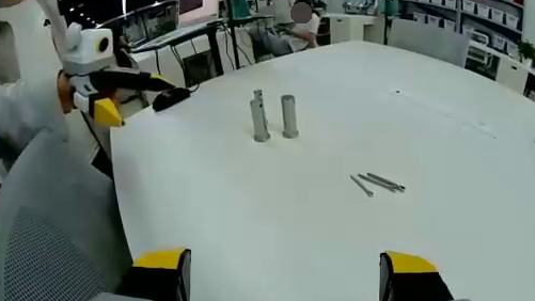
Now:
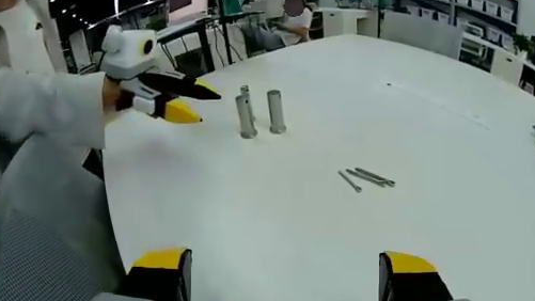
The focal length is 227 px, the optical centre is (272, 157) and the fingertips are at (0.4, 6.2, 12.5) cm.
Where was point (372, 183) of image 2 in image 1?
[383, 188]
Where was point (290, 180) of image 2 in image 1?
[303, 184]
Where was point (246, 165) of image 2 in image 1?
[259, 169]
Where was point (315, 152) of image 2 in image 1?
[327, 156]
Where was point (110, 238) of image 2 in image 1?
[120, 238]
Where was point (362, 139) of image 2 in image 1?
[372, 145]
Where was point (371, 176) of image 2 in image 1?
[382, 181]
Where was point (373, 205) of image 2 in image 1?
[382, 210]
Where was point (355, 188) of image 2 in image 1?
[366, 192]
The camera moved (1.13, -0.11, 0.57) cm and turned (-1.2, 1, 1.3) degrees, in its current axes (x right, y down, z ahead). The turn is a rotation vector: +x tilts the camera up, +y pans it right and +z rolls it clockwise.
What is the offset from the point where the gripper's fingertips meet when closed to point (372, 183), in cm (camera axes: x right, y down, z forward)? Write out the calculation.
Same point in image 1: (383, 188)
Lens distortion: too large to triangulate
Estimated depth ≈ 24.6 cm
Right of the camera ≈ 11.6 cm
Down from the camera ≈ 3.0 cm
From the fingertips = (right, down, depth) − fingertips = (11.6, 3.0, 24.6) − (0.4, 6.2, 12.5) = (11.2, -3.2, 12.1) cm
Would closing now pinch that exact spot? no
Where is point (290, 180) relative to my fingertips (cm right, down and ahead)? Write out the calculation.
Same point in image 1: (303, 184)
Lens distortion: small
With the camera's turn undone = (303, 184) rotated by (1.2, -1, -1.3) degrees = (299, 178)
Shift in x = 299 − 290 = 9 px, too small to triangulate
Estimated depth ≈ 26.6 cm
Right of the camera = (x − centre x) × depth ÷ focal length = (290 − 272) × 26.6 ÷ 227 = 2.1 cm
Down from the camera = (y − centre y) × depth ÷ focal length = (180 − 157) × 26.6 ÷ 227 = 2.7 cm
From the fingertips = (right, down, depth) − fingertips = (2.1, 2.7, 26.6) − (0.4, 6.2, 12.5) = (1.7, -3.5, 14.1) cm
Would closing now pinch that exact spot? no
